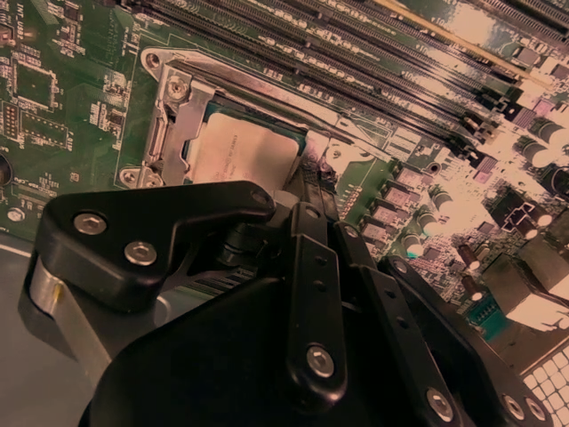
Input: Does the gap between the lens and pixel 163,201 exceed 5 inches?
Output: No
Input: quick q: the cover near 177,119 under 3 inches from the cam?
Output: No
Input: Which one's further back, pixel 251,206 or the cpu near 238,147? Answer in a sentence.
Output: That's the cpu near 238,147.
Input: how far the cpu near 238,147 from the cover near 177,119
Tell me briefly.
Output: 1.0 inches
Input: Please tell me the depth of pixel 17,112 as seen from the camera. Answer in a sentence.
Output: It's about 6.0 inches away.
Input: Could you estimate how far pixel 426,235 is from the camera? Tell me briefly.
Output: 6.4 inches, roughly.
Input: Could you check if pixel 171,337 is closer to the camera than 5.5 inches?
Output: Yes
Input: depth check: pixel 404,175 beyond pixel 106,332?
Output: Yes
